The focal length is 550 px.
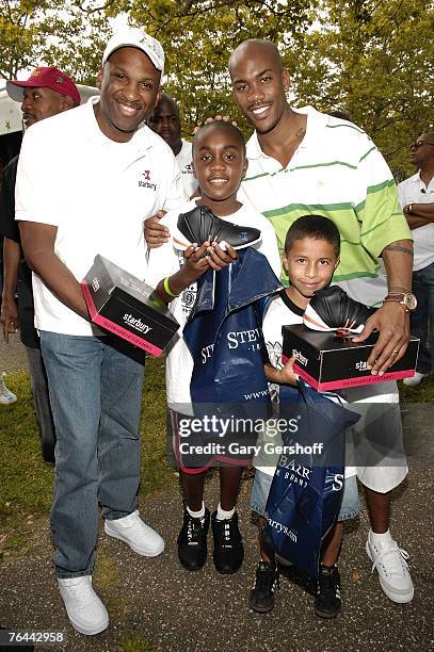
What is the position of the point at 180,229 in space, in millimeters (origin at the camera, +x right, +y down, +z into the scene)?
(-156, -415, 2342)

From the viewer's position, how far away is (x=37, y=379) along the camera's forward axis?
3.76 m

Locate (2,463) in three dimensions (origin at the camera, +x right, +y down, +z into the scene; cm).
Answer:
(-167, 107, 424)

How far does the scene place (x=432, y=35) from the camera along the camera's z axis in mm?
18156

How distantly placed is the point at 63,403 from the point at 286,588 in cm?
149

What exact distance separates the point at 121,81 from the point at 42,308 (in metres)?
1.05

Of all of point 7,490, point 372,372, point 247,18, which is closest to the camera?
point 372,372

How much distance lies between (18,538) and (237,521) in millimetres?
1349

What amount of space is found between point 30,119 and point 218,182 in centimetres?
178

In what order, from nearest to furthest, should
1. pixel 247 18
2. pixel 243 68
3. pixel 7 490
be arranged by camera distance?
pixel 243 68
pixel 7 490
pixel 247 18

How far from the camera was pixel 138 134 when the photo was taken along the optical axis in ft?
8.45

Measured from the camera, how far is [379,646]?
243cm

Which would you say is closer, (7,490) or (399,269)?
(399,269)

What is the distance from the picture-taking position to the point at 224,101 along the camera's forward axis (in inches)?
773

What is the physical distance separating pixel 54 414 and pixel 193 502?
3.15ft

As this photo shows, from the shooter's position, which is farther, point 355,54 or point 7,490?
point 355,54

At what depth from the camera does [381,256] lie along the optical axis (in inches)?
104

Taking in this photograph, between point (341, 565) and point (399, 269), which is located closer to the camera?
point (399, 269)

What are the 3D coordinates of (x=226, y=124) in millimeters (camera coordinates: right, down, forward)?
(46, -973, 2623)

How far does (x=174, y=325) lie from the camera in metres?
2.15

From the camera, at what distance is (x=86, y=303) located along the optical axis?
7.20 ft

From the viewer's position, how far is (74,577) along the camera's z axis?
2.61 metres

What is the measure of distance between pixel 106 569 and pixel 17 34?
8972 millimetres
